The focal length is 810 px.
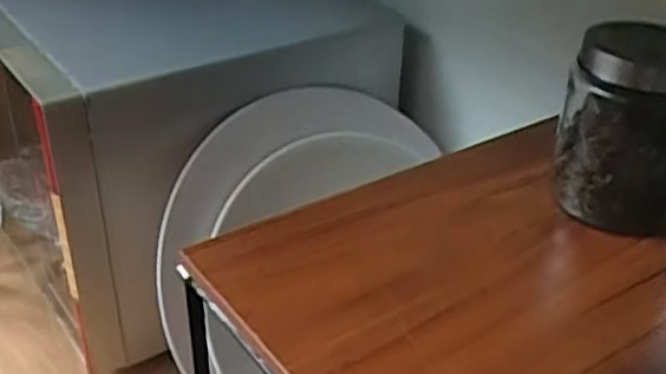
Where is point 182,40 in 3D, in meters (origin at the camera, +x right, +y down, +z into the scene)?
(-0.119, -0.116, 0.644)

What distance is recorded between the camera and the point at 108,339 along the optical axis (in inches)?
27.11

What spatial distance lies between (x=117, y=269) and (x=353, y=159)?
0.211m

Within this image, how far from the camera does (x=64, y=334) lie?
2.339 ft

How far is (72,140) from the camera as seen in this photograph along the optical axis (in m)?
0.557

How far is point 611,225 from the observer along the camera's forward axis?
0.451m

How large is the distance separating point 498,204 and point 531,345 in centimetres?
12.2

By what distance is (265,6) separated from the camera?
613 mm

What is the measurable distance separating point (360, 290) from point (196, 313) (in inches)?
3.92

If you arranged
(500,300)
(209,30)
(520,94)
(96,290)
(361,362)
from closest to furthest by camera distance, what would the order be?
(361,362) → (500,300) → (209,30) → (96,290) → (520,94)

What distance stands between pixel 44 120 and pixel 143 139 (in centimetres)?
7.9

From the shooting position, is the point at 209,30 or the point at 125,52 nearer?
the point at 209,30

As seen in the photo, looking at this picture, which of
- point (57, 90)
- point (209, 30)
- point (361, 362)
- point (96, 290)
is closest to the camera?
point (361, 362)

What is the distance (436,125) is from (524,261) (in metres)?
0.359

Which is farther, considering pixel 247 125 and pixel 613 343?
pixel 247 125

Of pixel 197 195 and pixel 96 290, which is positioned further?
pixel 96 290

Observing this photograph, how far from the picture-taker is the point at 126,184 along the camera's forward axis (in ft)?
1.924

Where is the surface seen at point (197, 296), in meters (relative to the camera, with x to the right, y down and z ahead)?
(-0.072, 0.059, 0.433)

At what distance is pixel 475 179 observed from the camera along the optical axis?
1.638 ft

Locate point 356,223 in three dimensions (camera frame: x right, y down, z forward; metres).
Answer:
(0.013, 0.020, 0.447)

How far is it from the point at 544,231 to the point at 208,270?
0.192 m

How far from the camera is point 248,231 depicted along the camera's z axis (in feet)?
1.448

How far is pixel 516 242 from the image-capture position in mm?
447
